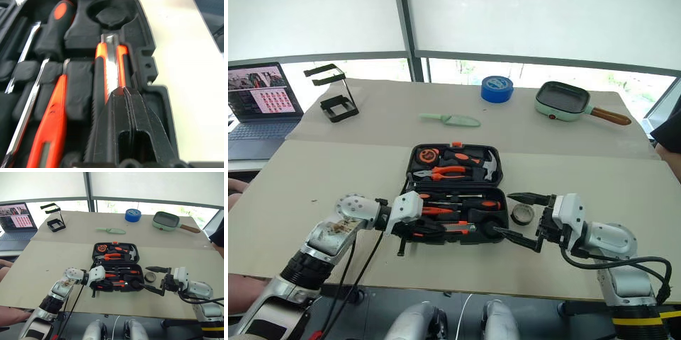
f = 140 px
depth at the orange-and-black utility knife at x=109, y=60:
12.4 cm.
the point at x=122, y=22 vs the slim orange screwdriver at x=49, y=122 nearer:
The slim orange screwdriver at x=49, y=122.
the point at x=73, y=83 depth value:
10.5 cm.
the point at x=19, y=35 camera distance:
14.2 cm.
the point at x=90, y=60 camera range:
13.6 cm.
